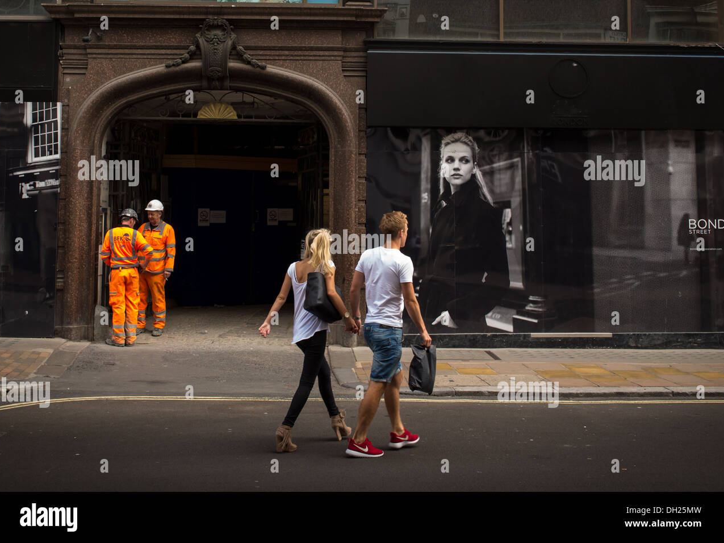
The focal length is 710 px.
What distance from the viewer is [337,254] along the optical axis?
11491mm

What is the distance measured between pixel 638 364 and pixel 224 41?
7.87m

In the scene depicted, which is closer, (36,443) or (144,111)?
(36,443)

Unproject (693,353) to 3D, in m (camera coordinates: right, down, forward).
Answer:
(5.24, 1.29, 11.33)

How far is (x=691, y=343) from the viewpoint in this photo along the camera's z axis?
11.7 m

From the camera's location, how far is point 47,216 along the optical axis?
36.7ft

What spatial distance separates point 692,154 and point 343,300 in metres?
6.15

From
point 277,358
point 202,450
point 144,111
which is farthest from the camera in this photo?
point 144,111

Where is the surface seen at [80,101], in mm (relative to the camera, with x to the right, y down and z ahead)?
(-4438, -2680, 11257)

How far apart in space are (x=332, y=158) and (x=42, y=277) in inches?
194

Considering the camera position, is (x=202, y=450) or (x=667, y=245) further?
(x=667, y=245)

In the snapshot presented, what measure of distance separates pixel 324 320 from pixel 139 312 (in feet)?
22.0

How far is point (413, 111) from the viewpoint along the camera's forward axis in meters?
11.3

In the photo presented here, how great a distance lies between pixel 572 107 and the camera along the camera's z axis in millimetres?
11397

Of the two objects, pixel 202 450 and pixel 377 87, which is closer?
pixel 202 450

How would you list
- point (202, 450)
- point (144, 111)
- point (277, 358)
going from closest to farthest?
point (202, 450), point (277, 358), point (144, 111)

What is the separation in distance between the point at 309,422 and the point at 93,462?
213 centimetres

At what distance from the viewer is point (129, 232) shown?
36.1 ft

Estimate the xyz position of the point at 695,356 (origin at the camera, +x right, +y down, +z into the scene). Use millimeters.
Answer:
(5130, 1304, 10995)

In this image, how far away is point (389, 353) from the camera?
5637 millimetres

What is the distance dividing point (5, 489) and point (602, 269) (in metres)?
9.50

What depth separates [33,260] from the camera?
11.2m

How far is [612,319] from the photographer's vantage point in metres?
11.6
